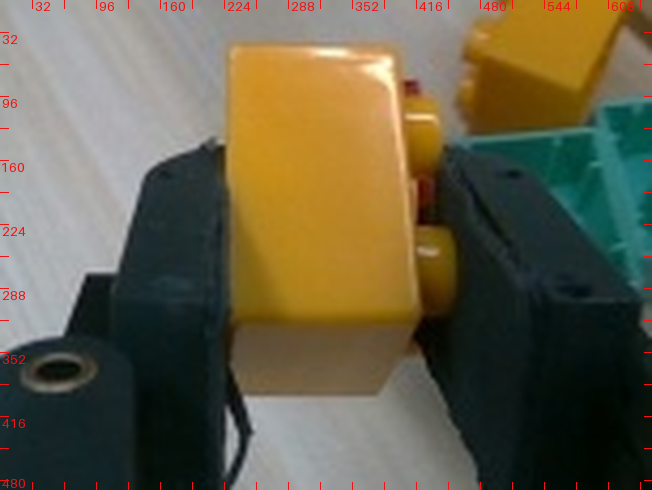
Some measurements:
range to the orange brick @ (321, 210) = 0.094 m
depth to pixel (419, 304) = 0.091 m
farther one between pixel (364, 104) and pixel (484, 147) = pixel (484, 147)
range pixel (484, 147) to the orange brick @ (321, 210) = 0.083 m
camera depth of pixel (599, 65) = 0.171 m
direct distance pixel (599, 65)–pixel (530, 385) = 0.108 m
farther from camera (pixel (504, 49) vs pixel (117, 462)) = pixel (504, 49)
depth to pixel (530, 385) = 0.078 m
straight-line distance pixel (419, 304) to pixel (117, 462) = 0.039 m
